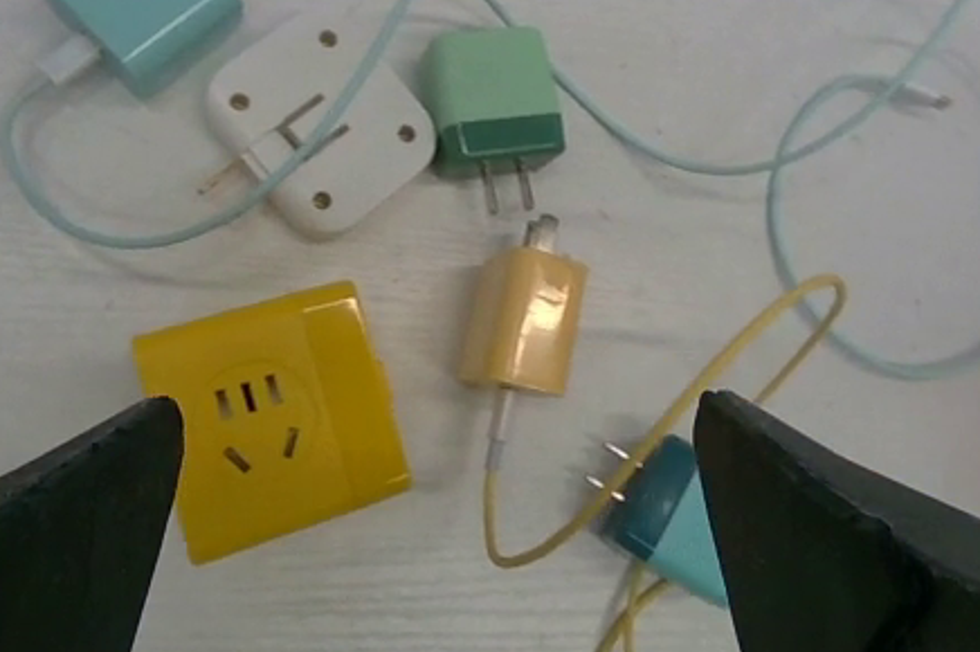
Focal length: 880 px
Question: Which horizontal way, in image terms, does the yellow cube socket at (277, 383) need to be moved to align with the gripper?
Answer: Right

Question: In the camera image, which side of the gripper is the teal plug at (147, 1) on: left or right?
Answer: Left

